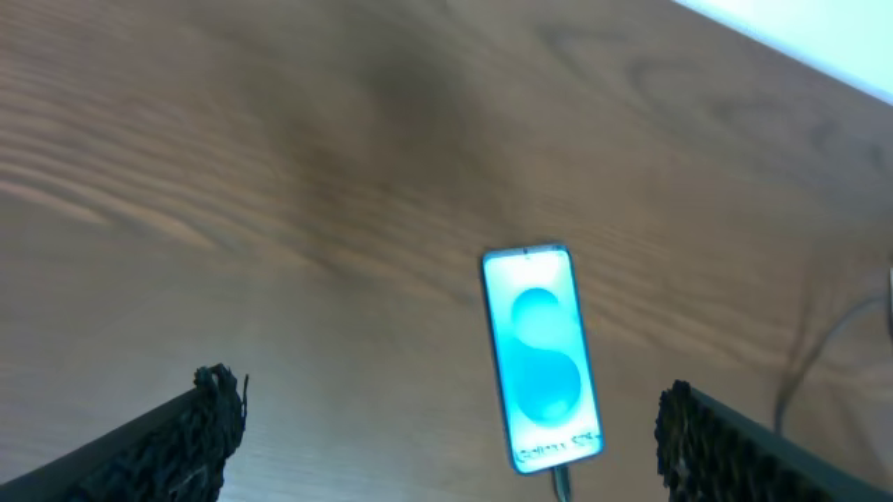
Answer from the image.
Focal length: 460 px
**Question:** How much left-right adjustment before the fingers are lined up with the phone? [cm] A rough figure will do.
**Answer:** From here, 7 cm to the right.

**Question:** Tell me the along-axis distance from the gripper's tips to the phone. [cm] A rough figure will do.
**Answer:** Close to 19 cm.

